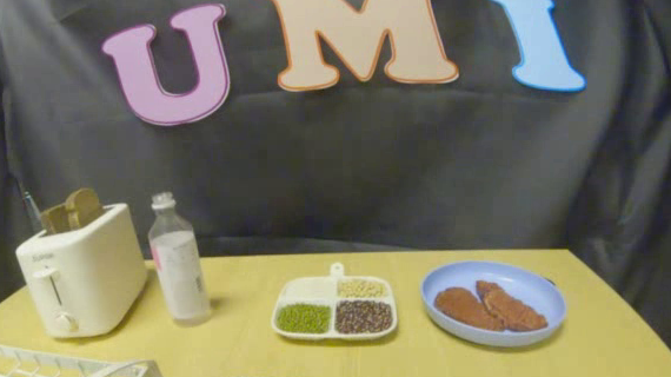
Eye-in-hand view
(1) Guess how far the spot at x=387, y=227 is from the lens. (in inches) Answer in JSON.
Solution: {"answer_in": 29.7}
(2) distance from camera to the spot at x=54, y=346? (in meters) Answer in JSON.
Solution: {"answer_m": 0.403}
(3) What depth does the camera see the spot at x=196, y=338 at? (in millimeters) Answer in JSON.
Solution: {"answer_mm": 418}
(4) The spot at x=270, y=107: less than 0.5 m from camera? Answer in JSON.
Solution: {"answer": false}
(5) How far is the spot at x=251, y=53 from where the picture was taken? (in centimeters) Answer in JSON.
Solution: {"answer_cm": 72.1}
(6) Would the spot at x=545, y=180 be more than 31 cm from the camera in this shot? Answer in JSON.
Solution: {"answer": true}
